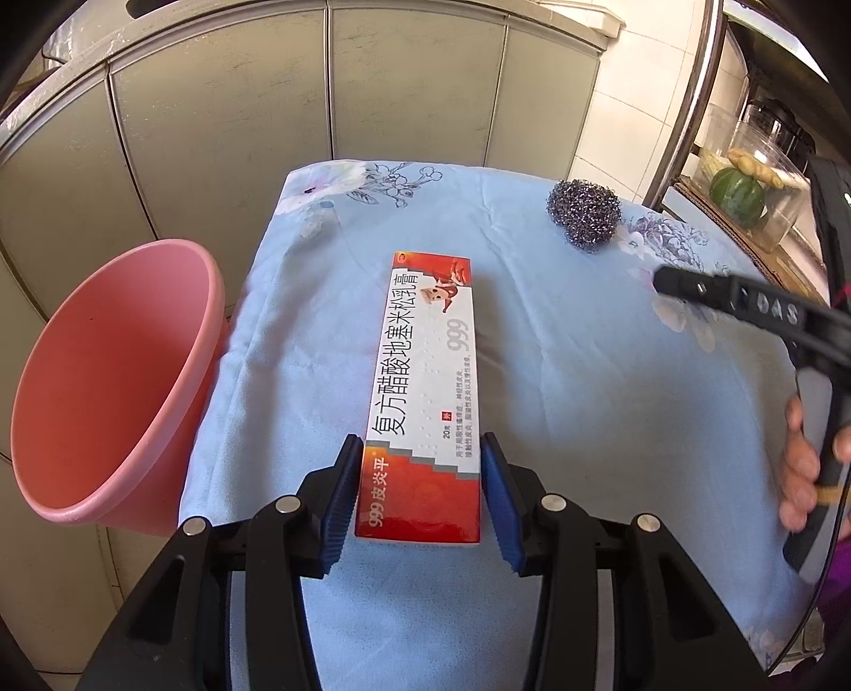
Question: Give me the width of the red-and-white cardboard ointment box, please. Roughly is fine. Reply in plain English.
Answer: Best guess: 4 cm.

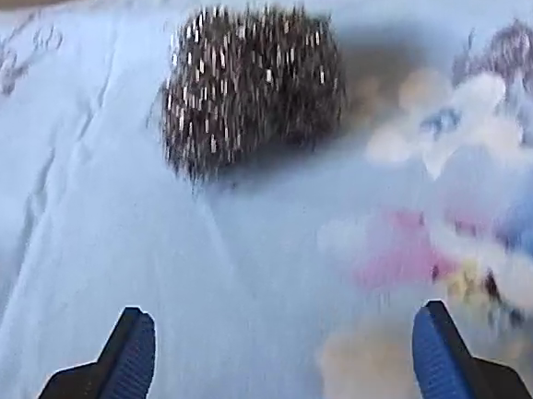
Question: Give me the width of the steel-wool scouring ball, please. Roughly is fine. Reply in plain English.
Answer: Best guess: 6 cm.

